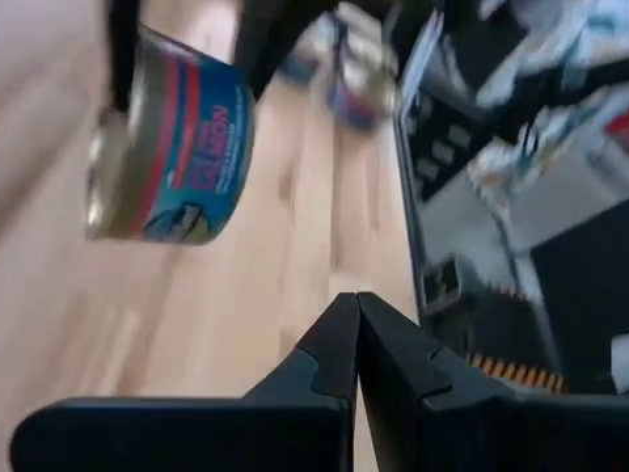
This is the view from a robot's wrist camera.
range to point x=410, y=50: 25 inches
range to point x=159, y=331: 10 inches
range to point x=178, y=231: 6 inches
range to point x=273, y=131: 17 inches
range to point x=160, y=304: 11 inches
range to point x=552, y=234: 93 inches
